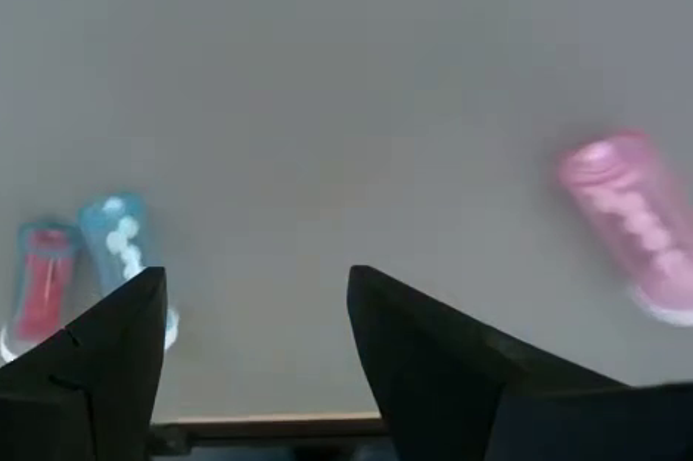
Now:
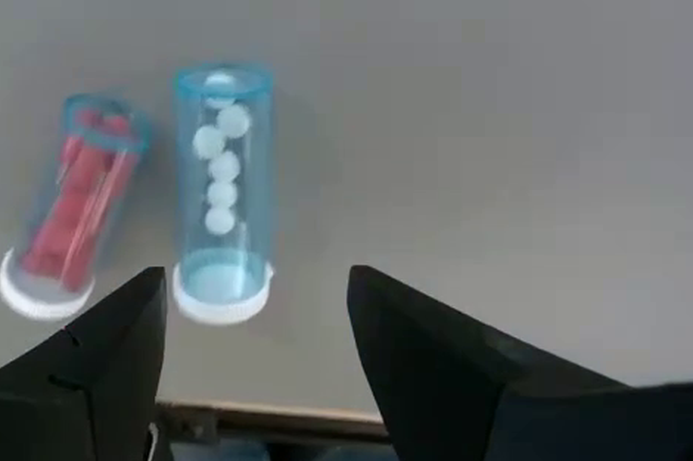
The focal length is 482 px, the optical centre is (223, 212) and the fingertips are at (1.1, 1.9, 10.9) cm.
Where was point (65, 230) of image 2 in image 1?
[37, 309]
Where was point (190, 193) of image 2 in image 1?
[111, 276]
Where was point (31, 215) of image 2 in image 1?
[10, 304]
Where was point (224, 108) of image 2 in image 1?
[121, 219]
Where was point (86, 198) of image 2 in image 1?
[45, 287]
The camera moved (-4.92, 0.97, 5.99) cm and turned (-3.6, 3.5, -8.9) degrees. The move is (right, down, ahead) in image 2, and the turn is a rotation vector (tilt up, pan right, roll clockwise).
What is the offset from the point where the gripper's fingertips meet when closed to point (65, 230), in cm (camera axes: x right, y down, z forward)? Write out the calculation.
In image 1: (37, 309)
Lens distortion: small
Corrected for the turn = (37, 309) rotated by (3.6, -3.5, 8.9) degrees = (-7, 247)
Disparity in x = -7 - 65 = -72 px
Pixels from centre = -7 - 223 = -230 px
Depth = (focal length * move right - pixels from centre * move ahead) / disparity = (482 * (-4.92) - (-230) * 5.99) / (-72) = (-2371.44 - (-1377.7)) / (-72) = -993.74 / (-72) = 13.8 cm
Right of the camera = (x - centre x) * depth / focal length = (65 - 223) * 13.8 / 482 = -4.5 cm
Down from the camera = (y - centre y) * depth / focal length = (230 - 212) * 13.8 / 482 = 0.5 cm
From the fingertips = (right, down, depth) - fingertips = (-4.5, 0.5, 13.8) - (1.1, 1.9, 10.9) = (-5.6, -1.4, 2.9) cm
Between the fingers? no
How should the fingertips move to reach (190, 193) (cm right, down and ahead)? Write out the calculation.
In image 1: (111, 276)
Lens distortion: small
Corrected for the turn = (111, 276) rotated by (3.6, -3.5, 8.9) degrees = (74, 226)
Disparity in x = 74 - 190 = -116 px
Pixels from centre = 74 - 223 = -149 px
Depth = (focal length * move right - pixels from centre * move ahead) / disparity = (482 * (-4.92) - (-149) * 5.99) / (-116) = (-2371.44 - (-892.51)) / (-116) = -1478.93 / (-116) = 12.7 cm
Right of the camera = (x - centre x) * depth / focal length = (190 - 223) * 12.7 / 482 = -0.9 cm
Down from the camera = (y - centre y) * depth / focal length = (193 - 212) * 12.7 / 482 = -0.5 cm
From the fingertips = (right, down, depth) - fingertips = (-0.9, -0.5, 12.7) - (1.1, 1.9, 10.9) = (-2.0, -2.4, 1.8) cm
Between the fingers? no
